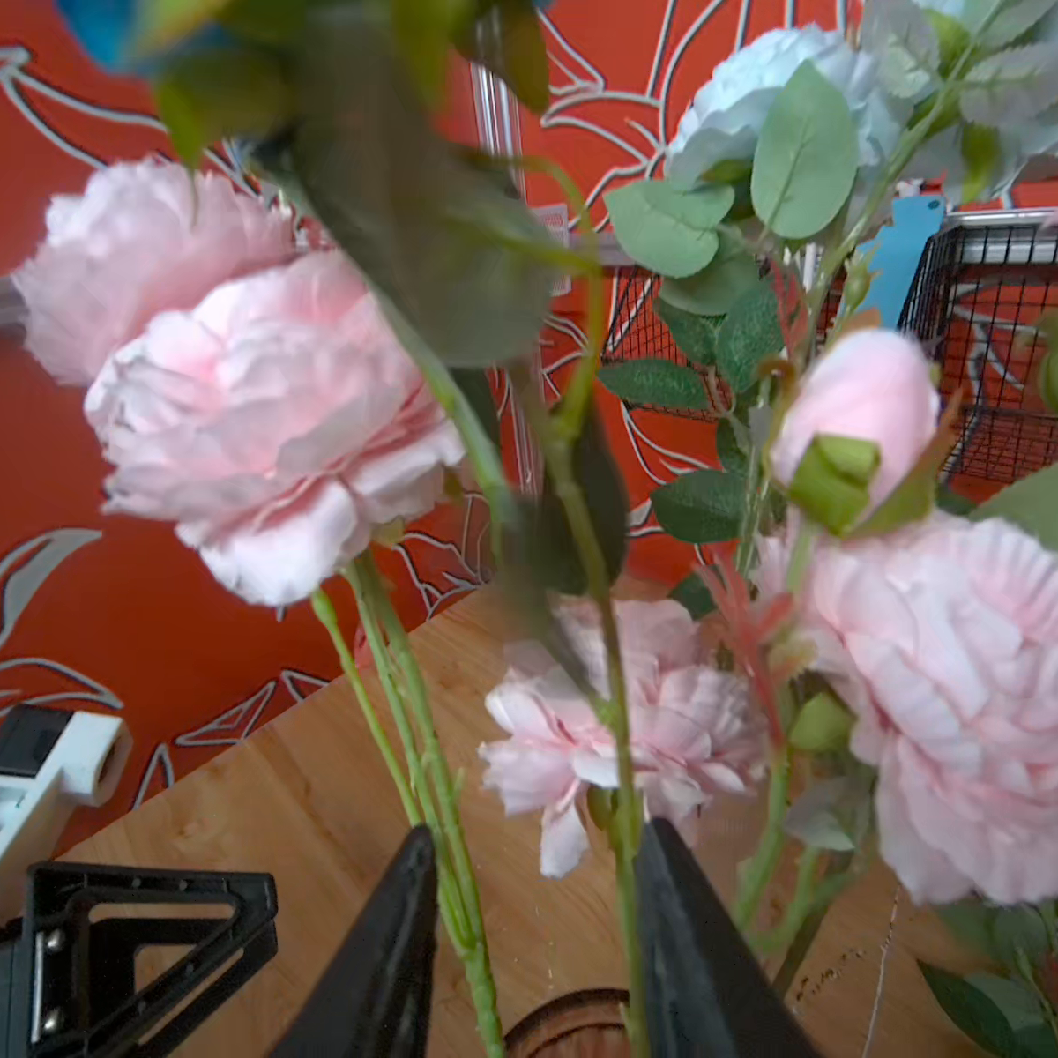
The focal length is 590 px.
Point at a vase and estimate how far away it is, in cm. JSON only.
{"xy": [574, 1023], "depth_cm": 19.8}
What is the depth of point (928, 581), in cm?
10.3
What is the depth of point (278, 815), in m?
0.533
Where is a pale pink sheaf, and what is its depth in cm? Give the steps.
Pixel: (274, 431)
Opposite edges: (179, 312), (345, 561)
Size in the image = sqrt((345 - 179)^2 + (561 - 312)^2) = 299 px
Real size: about 5.7 cm
Distance = focal length * real size / size in the image = 590 * 5.7 / 299 = 11.2 cm
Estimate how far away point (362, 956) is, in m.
0.067
